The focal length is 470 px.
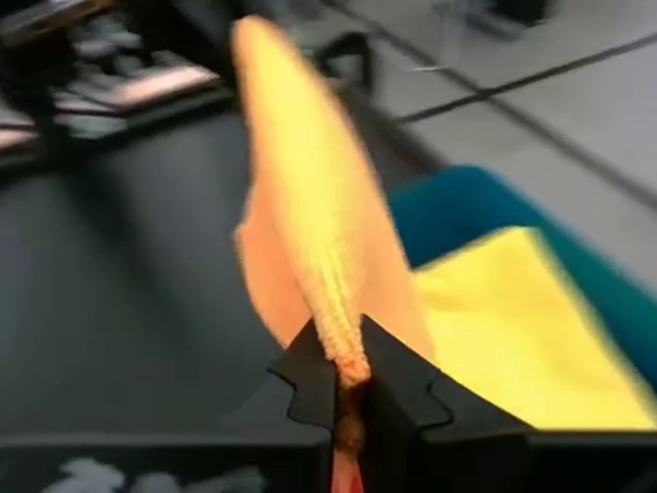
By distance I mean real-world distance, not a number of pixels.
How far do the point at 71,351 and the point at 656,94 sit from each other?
2602 millimetres

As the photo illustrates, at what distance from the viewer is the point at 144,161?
563 mm

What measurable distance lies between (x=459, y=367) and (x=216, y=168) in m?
0.36

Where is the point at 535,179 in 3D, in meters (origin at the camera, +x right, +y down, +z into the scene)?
(0.799, -0.261, 1.882)

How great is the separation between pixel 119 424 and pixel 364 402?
0.30 m

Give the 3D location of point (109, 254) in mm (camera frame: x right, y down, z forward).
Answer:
(-217, 8, 448)

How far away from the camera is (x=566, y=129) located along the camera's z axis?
210.0 centimetres

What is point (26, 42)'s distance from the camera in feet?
0.56

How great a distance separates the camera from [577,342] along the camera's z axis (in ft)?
0.98

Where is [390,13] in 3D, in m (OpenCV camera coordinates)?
(0.400, -1.517, 3.103)

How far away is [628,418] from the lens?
264mm

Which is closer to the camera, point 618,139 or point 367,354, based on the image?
point 367,354

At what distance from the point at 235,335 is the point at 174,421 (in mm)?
78

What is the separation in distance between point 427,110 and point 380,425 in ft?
7.79

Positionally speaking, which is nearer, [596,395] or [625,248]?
[596,395]

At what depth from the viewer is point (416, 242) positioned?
381 mm

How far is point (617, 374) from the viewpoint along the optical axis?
0.28 metres

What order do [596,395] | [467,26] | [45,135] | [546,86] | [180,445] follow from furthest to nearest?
[467,26] > [546,86] > [45,135] > [596,395] > [180,445]

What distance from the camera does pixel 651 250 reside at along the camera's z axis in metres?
1.57

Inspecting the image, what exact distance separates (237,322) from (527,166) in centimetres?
183.7

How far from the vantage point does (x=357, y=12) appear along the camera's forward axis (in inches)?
124.24

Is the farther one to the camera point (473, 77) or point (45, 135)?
point (473, 77)

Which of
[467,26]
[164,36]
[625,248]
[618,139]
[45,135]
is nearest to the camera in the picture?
[164,36]
